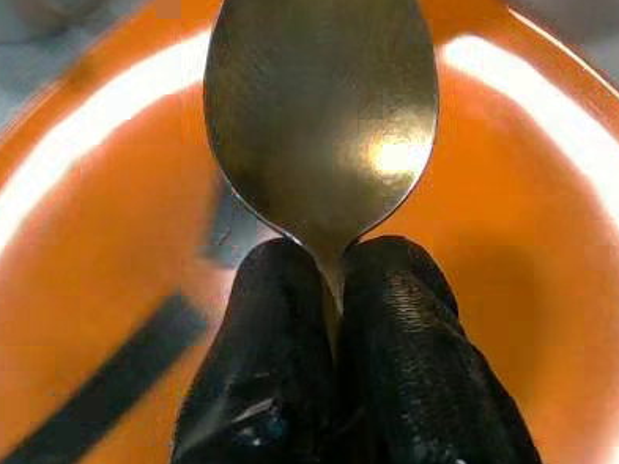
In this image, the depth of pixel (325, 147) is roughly 0.11 m.
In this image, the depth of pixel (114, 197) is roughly 0.20 m.
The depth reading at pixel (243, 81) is 0.11 m.
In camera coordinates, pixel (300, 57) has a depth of 0.11 m.
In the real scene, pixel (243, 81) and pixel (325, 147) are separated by 0.02 m, point to point.
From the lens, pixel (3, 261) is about 0.20 m away.
